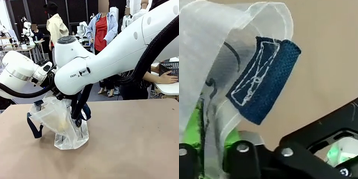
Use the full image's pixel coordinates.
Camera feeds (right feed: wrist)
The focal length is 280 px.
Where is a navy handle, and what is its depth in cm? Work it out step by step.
Position in the image: (263, 80)
Opposite edges: (242, 115), (281, 40)
Apparent size = √((281 − 242)² + (115 − 40)²) = 85 px
Actual size ≈ 4.0 cm
Distance = focal length × actual size ÷ apparent size = 280 × 4.0 ÷ 85 = 13.2 cm
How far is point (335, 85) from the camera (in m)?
0.56
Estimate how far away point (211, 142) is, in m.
0.13
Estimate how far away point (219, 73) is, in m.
0.14
